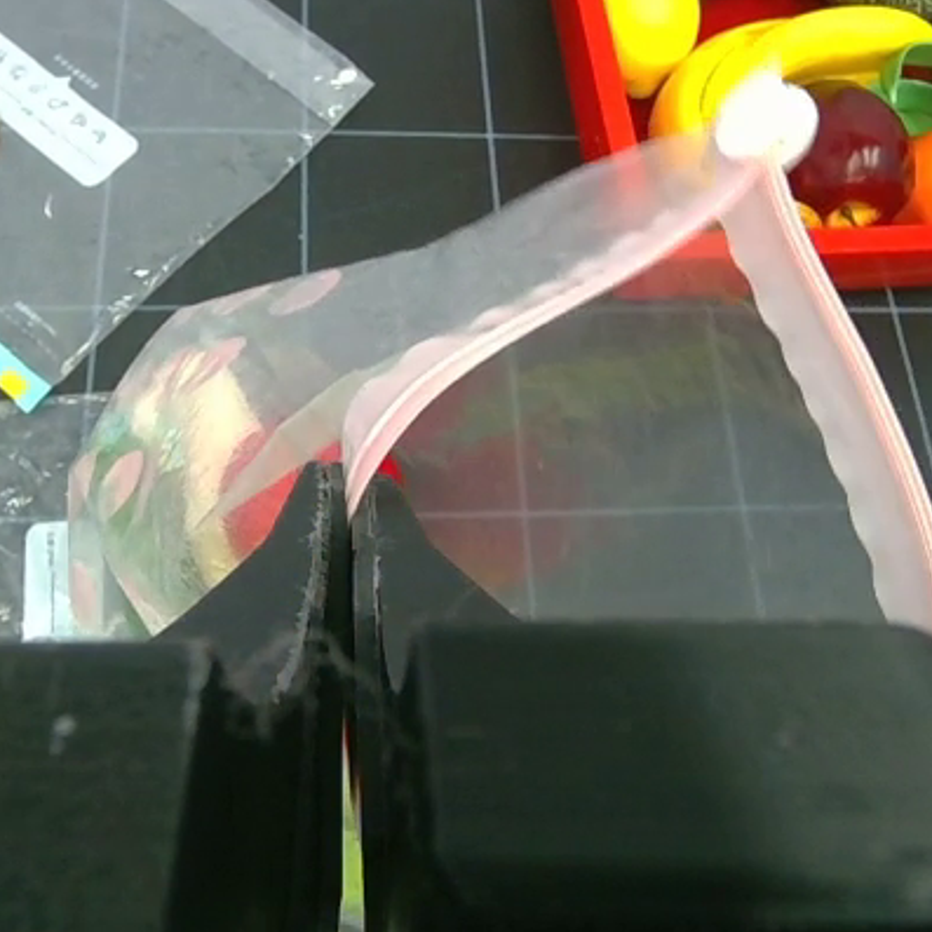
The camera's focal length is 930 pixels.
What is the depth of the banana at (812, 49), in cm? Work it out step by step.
Real span: about 3.3 cm
Endpoints: (802, 14), (820, 77)
Span in the image = sqrt((820 - 802)^2 + (77 - 14)^2) = 66 px
Depth = focal length * real span / span in the image = 930 * 3.3 / 66 = 46.5 cm
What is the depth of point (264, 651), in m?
0.079
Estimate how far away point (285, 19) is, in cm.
53.0
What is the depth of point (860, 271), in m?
0.462
